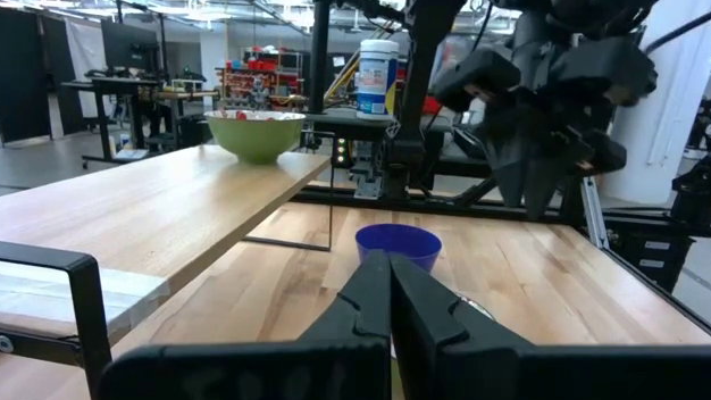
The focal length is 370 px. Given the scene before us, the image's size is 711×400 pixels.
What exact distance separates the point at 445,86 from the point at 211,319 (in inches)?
13.02

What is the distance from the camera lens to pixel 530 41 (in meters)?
0.316

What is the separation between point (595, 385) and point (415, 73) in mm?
640

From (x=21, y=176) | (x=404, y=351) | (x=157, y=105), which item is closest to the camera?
(x=404, y=351)

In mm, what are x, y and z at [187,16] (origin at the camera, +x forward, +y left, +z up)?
(3940, 1784, 1955)

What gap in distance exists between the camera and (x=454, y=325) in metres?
0.064

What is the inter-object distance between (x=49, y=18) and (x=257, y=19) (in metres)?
2.113

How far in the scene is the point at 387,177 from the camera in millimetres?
764

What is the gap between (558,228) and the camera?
29.31 inches

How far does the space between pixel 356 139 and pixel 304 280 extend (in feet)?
2.052

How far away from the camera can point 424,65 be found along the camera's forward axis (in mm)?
619

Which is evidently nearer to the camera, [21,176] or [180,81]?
[21,176]

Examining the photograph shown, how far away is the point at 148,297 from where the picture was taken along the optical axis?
0.542 ft

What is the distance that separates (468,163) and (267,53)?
3.242 metres

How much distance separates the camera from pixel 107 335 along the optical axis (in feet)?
0.455

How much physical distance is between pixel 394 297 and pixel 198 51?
4625 mm

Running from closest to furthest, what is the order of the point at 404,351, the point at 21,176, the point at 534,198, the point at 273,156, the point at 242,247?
the point at 404,351
the point at 534,198
the point at 273,156
the point at 242,247
the point at 21,176

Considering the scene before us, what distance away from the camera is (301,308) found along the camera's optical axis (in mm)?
419

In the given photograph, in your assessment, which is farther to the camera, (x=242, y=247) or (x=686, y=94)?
(x=686, y=94)

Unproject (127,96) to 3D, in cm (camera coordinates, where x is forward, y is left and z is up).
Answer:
(337.9, 208.4, 95.2)

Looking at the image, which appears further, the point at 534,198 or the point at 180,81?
the point at 180,81

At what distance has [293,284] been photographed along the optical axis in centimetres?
47.5

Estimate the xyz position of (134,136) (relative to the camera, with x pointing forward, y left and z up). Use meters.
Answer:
(3.452, 2.067, 0.590)
